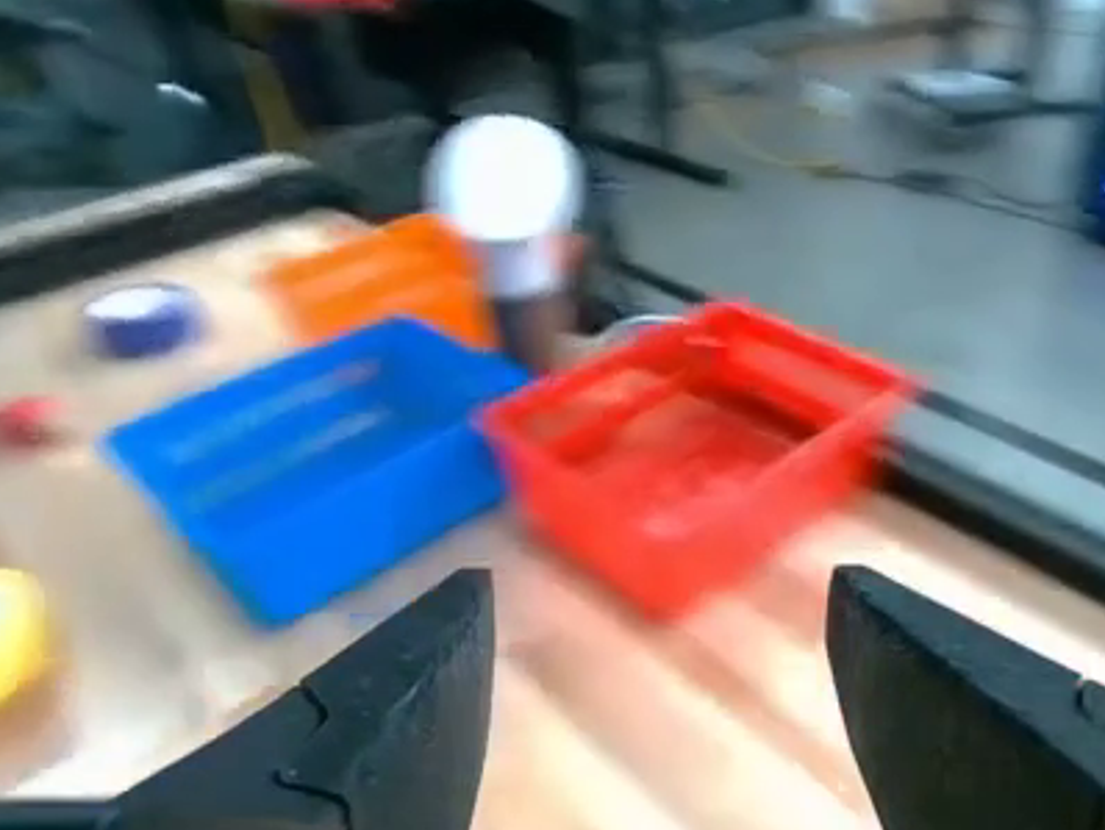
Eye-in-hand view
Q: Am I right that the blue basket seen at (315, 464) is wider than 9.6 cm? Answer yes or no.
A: yes
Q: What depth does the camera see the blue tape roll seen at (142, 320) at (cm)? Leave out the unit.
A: 55.0
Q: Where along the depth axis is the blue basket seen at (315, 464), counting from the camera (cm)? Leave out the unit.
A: 44.0
